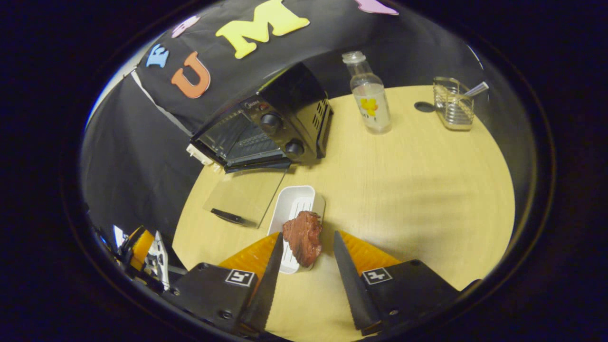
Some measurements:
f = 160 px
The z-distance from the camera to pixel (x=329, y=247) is 198 millimeters.
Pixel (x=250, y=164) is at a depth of 390 millimeters.
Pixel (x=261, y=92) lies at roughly 169 millimeters from the camera.
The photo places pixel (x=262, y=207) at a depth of 312 millimeters.
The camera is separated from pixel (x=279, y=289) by 183 millimeters.
